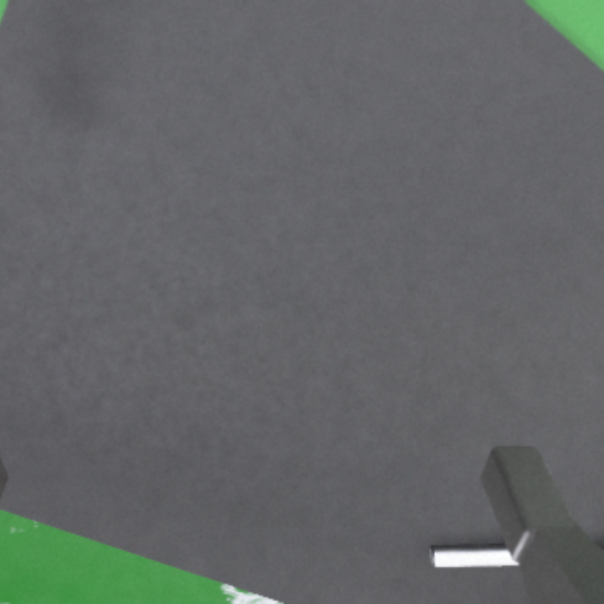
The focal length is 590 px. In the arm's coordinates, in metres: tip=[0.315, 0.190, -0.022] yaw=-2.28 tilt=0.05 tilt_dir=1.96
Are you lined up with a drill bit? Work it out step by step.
Drill bit: pixel (500, 556)
Spot straight below the gripper: (244, 330)
Gap right in the picture ≈ 0.095 m
Gap up in the picture ≈ -0.107 m
Picture right, in the arm's axes = (cos(yaw), sin(yaw)) = (cos(-2.28), sin(-2.28)) = (-0.651, -0.759)
Picture up, in the arm's axes = (-sin(yaw), cos(yaw)) = (0.759, -0.651)
Move = gap right × picture right + gap up × picture up = 0.095 × (-0.651, -0.759) + (-0.107) × (0.759, -0.651) = (-0.143, -0.002) m
New position = tip + move = (0.315, 0.190) + (-0.143, -0.002) = (0.172, 0.188) m
Distance to move = √((-0.143)² + (-0.002)²) = 0.143 m
Lined up (within 0.02 m)? 0.143 ≥ 0.02, so no
